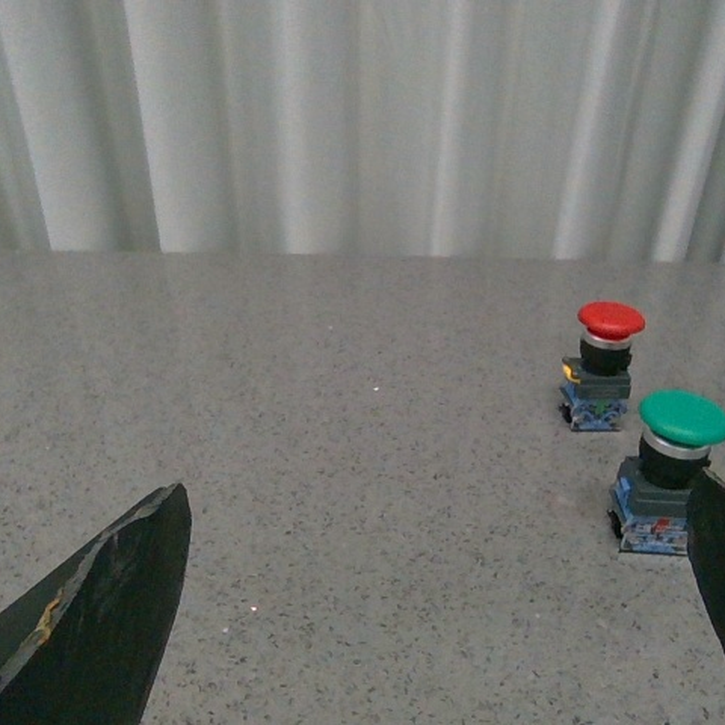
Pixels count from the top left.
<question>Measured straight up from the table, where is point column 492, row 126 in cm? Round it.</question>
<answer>14</answer>
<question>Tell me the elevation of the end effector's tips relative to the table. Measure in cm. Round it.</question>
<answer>15</answer>
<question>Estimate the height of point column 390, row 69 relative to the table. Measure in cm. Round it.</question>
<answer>19</answer>
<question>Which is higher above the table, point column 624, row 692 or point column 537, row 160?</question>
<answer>point column 537, row 160</answer>
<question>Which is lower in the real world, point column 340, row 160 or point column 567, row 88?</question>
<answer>point column 340, row 160</answer>
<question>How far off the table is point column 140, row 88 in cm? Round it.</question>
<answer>17</answer>
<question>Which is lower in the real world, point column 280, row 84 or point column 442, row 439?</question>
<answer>point column 442, row 439</answer>
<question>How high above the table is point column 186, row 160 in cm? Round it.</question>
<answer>10</answer>
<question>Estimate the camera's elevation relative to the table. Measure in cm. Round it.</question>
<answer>22</answer>
